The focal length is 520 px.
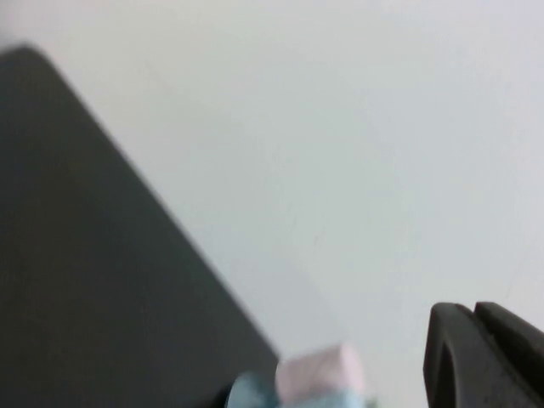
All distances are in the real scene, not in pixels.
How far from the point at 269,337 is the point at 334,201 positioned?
23.7 centimetres

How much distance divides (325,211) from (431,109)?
0.180m

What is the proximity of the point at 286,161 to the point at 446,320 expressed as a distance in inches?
21.51

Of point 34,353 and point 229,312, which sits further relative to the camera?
point 229,312

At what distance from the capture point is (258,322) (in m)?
0.755

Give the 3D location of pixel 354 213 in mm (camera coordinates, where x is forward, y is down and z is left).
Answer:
(675, 6, -106)

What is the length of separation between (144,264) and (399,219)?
326mm

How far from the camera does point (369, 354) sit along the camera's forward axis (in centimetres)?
76.9

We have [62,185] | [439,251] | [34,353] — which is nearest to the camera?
[34,353]

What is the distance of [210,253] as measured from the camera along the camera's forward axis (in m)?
0.711

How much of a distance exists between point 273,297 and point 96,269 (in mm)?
294

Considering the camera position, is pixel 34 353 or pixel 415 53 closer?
pixel 34 353

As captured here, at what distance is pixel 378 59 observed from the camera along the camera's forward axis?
23.26 inches

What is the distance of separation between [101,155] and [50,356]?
0.294 meters

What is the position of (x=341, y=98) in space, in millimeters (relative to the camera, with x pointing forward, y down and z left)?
(612, -131, -79)

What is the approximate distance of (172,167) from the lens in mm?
661

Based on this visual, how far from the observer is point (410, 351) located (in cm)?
76.3

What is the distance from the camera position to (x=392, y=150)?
637 millimetres

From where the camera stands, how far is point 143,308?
54.5 cm

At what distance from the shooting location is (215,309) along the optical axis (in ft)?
2.270

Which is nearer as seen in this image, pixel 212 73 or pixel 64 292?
pixel 64 292

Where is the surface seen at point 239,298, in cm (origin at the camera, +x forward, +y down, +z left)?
(74.1, 12.9, 5.0)

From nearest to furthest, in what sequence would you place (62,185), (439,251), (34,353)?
(34,353)
(62,185)
(439,251)
